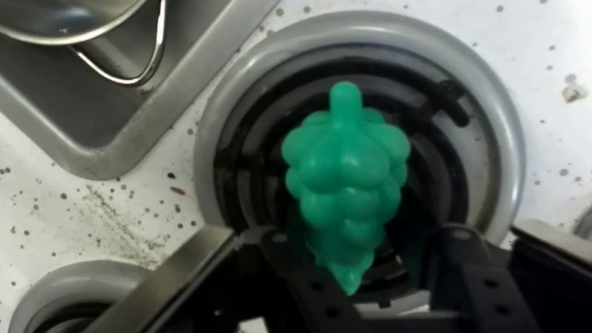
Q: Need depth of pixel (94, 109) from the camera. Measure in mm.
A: 196 millimeters.
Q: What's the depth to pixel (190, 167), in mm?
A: 197 millimeters.
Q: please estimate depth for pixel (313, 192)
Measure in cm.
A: 14.1 centimeters.
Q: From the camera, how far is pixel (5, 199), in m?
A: 0.215 meters.
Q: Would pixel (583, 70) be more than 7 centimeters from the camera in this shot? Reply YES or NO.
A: YES.
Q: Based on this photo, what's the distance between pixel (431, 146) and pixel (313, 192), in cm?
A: 5.4 centimeters.
